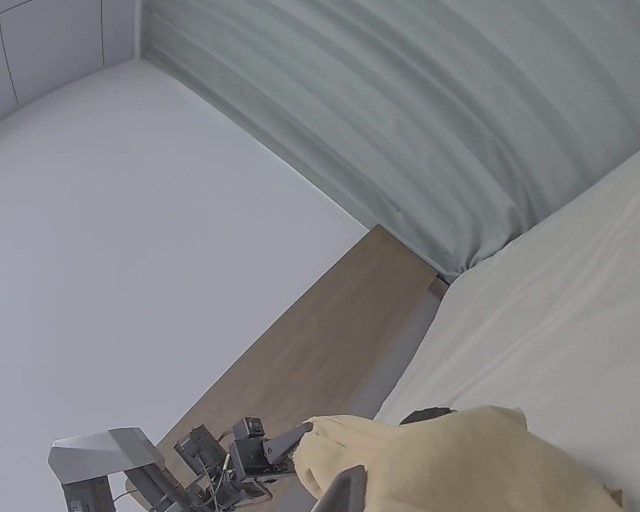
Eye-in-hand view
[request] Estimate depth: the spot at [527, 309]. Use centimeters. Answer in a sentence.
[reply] Relative to the camera, the spot at [527, 309] sits at a depth of 64.0 cm.
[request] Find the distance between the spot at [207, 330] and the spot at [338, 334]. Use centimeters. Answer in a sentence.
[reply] From the spot at [207, 330] to the spot at [338, 334] it is 48.8 cm.
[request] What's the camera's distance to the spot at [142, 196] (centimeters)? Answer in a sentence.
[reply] The spot at [142, 196] appears at a camera distance of 135.4 cm.
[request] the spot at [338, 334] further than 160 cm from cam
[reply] No.
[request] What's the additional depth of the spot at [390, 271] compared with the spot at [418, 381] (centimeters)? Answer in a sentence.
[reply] The distance from the camera to the spot at [390, 271] exceeds that to the spot at [418, 381] by 53.9 cm.
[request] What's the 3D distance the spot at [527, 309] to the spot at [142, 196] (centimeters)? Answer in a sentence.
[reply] Taking depth into account, the spot at [527, 309] and the spot at [142, 196] are 154.5 cm apart.
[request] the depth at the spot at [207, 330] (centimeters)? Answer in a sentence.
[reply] The camera is separated from the spot at [207, 330] by 110.4 cm.
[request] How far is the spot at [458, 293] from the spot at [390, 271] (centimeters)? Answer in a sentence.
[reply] The estimated distance from the spot at [390, 271] to the spot at [458, 293] is 33.0 cm.
